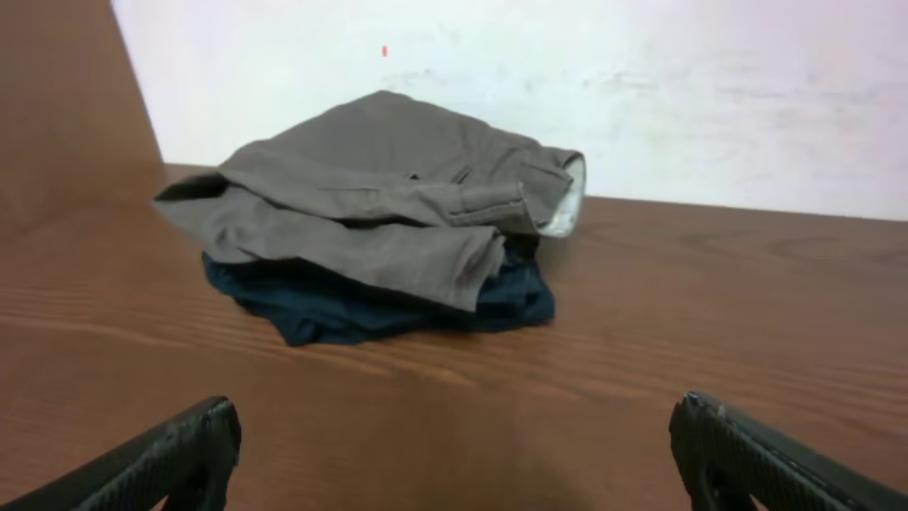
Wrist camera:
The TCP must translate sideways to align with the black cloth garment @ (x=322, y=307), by 10.0 cm to the left.
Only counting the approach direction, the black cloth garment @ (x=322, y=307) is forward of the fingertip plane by 21.8 cm.
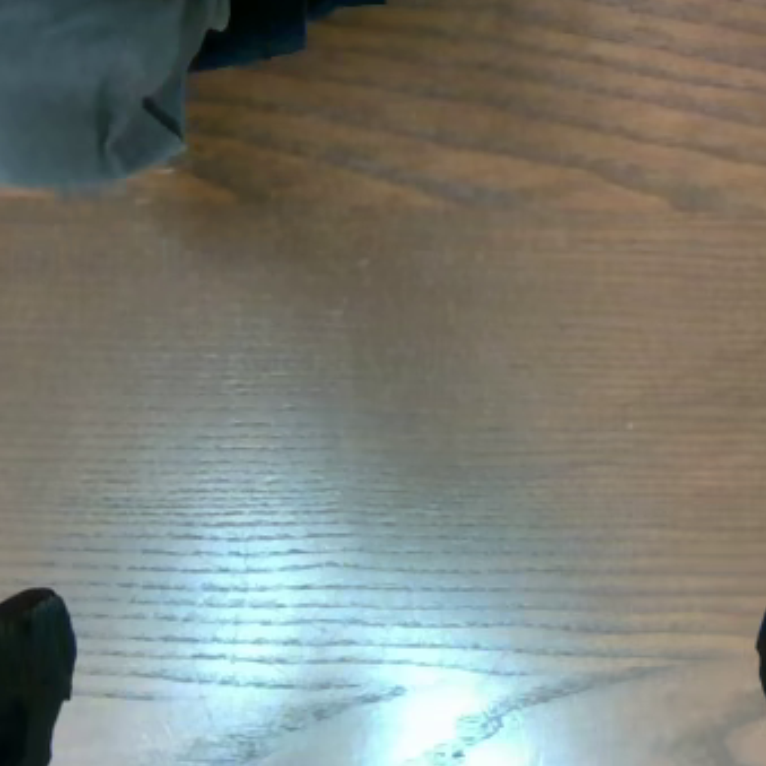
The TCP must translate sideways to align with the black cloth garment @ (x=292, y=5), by 3.3 cm to the left.
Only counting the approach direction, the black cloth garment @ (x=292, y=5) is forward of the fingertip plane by 14.1 cm.
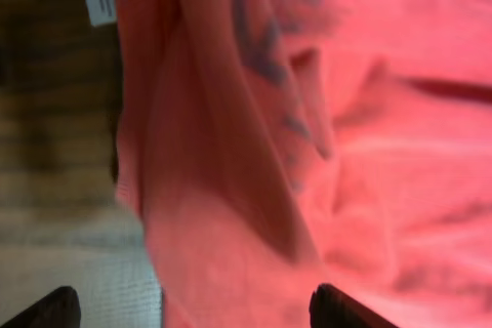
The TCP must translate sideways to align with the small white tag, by 3.4 cm to the left.
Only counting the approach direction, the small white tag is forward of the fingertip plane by 6.2 cm.
